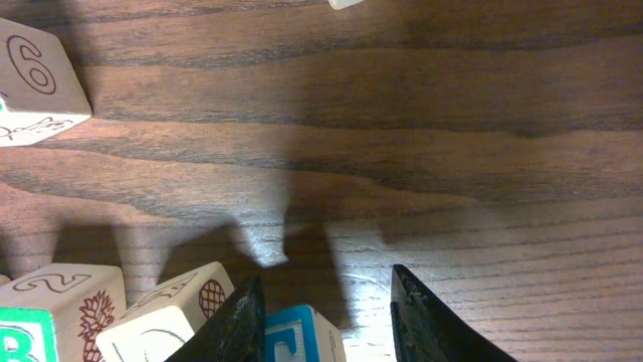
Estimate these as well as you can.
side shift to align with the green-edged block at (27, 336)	Left 8.5 centimetres
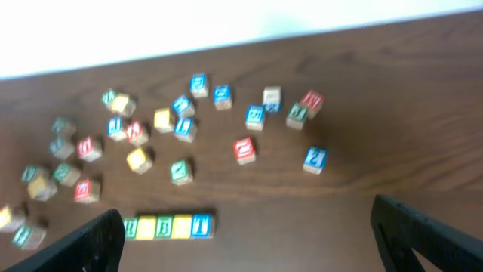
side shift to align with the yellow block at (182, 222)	Left 9.1 centimetres
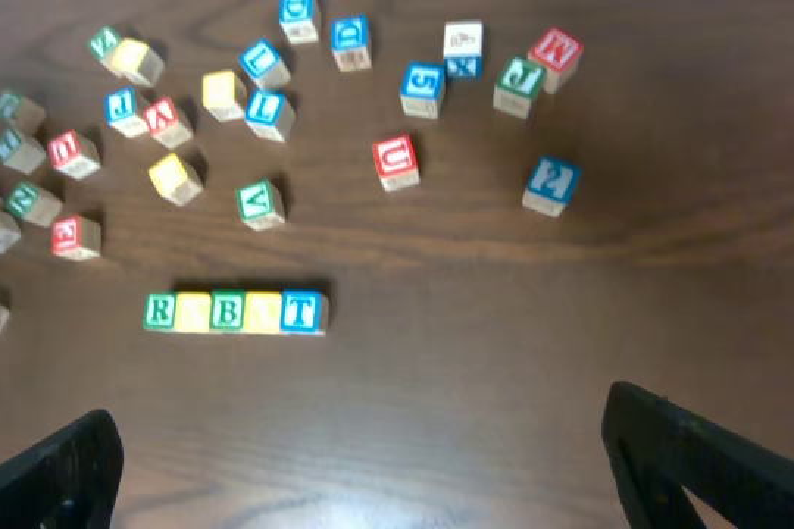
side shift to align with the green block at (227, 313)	Left 9.5 centimetres
